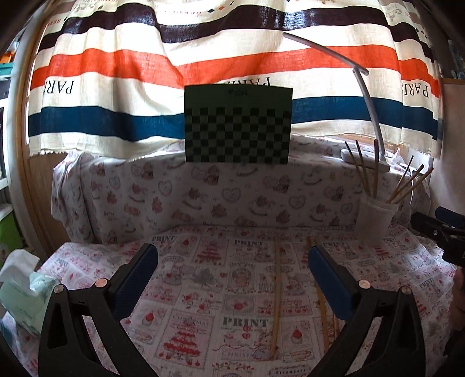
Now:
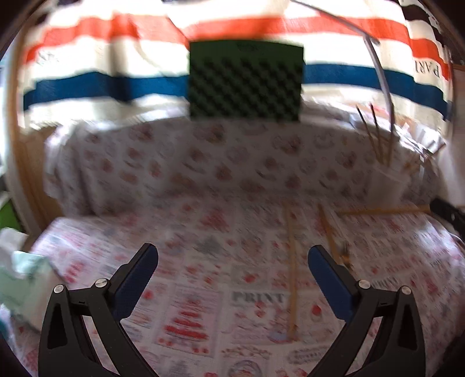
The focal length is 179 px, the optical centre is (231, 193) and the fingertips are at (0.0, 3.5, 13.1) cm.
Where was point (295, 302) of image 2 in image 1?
[278, 326]
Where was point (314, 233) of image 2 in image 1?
[300, 265]
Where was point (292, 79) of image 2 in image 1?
[281, 122]
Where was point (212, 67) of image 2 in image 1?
[206, 113]
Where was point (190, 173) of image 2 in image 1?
[189, 210]
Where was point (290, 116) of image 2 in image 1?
[278, 158]
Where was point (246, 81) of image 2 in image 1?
[237, 126]
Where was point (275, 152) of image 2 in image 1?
[266, 191]
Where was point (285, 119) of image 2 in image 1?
[274, 161]
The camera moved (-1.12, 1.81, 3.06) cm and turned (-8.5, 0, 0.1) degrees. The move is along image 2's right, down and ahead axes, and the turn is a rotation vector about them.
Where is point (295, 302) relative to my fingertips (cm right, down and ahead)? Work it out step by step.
In image 1: (278, 326)
Lens distortion: noticeable, but triangulation still works here
With the camera's turn undone = (278, 326) rotated by (8.5, 0, -0.1) degrees = (274, 289)
Shift in x = 274 - 295 = -21 px
Pixels from centre = 274 - 231 = 43 px
Depth = (focal length · move right - pixels from centre · move ahead) / shift = (179 · (-1.12) - 43 · 3.06) / (-21) = (-200.48 - 131.58) / (-21) = -332.06 / (-21) = 15.8 cm
Right of the camera ≈ 7.0 cm
Down from the camera ≈ 11.7 cm
From the fingertips = (right, down, depth) - fingertips = (7.0, 11.7, 15.8) - (0.0, 3.5, 13.1) = (7.0, 8.2, 2.7) cm
Between the fingers? no
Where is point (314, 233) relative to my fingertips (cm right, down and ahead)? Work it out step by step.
In image 1: (300, 265)
Lens distortion: noticeable, but triangulation still works here
With the camera's turn undone = (300, 265) rotated by (8.5, 0, -0.1) degrees = (297, 236)
Shift in x = 297 - 314 = -17 px
Pixels from centre = 297 - 231 = 66 px
Depth = (focal length · move right - pixels from centre · move ahead) / shift = (179 · (-1.12) - 66 · 3.06) / (-17) = (-200.48 - 201.96) / (-17) = -402.44 / (-17) = 23.7 cm
Right of the camera ≈ 12.1 cm
Down from the camera ≈ 5.7 cm
From the fingertips = (right, down, depth) - fingertips = (12.1, 5.7, 23.7) - (0.0, 3.5, 13.1) = (12.1, 2.2, 10.6) cm
Between the fingers? no
